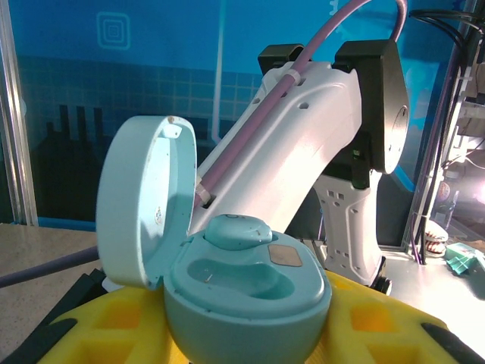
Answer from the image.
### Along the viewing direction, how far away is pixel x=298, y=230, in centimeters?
78.7

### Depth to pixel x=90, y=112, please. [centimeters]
72.0

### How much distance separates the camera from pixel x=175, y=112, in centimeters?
71.2

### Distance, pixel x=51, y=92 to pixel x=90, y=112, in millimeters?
100

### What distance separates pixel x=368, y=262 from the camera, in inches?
14.1

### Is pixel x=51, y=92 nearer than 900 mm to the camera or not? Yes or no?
yes

